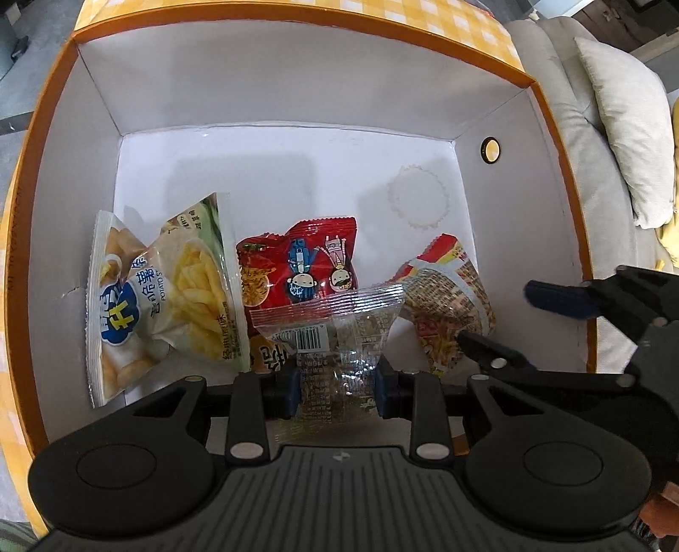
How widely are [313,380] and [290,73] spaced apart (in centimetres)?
17.0

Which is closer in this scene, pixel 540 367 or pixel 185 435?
pixel 185 435

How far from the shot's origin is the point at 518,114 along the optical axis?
0.606 ft

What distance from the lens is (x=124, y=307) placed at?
11.8 cm

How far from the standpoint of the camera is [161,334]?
5.23 inches

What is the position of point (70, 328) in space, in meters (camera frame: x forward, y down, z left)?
(0.108, 0.021, 0.129)

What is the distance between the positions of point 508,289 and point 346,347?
0.535 feet

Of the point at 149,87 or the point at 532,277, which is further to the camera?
the point at 532,277

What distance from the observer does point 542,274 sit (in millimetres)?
195

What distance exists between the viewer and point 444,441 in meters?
0.064

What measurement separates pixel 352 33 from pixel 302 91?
58mm

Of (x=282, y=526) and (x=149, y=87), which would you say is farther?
(x=149, y=87)

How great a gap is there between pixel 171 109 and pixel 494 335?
300 millimetres

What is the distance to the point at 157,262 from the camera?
0.443 ft

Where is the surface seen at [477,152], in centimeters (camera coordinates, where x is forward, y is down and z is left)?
(23.9, -11.5, -11.6)

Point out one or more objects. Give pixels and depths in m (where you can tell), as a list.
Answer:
- small clear packet (335, 339)
- red snack packet (306, 263): 0.181 m
- white potato-stick bag (169, 292): 0.136 m
- cushion (627, 123)
- large box (106, 98): 0.129 m
- pale sofa (564, 98): 0.435 m

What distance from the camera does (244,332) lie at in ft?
0.536

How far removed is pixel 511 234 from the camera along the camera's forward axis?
0.220m
